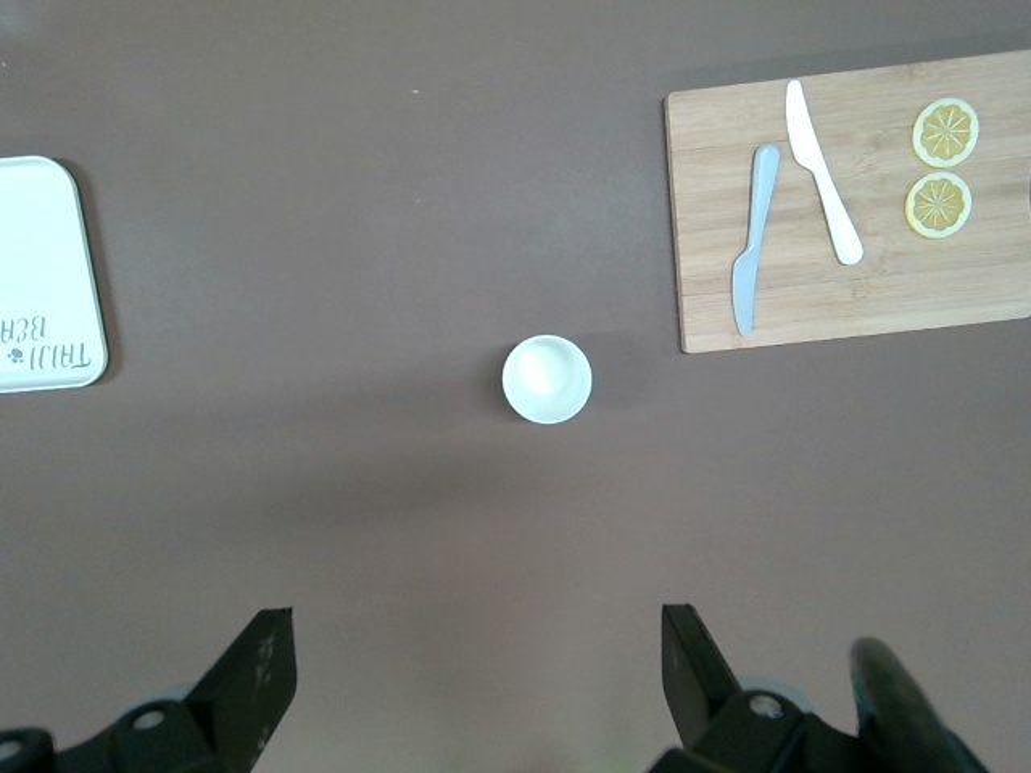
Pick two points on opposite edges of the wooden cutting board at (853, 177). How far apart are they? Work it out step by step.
Real size ≈ 24.0 cm
Endpoints: (843, 73), (870, 334)
Size in the image = √((870 − 843)² + (334 − 73)²) = 262 px
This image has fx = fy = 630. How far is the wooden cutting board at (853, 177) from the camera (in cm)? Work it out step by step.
Distance from the camera = focal length × real size ÷ size in the image = 630 × 24.0 ÷ 262 = 57.7 cm
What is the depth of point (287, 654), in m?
0.145
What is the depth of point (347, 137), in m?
0.584
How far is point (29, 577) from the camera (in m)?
0.656
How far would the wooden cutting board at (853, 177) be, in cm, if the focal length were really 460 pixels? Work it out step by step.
Distance from the camera = focal length × real size ÷ size in the image = 460 × 24.0 ÷ 262 = 42.1 cm
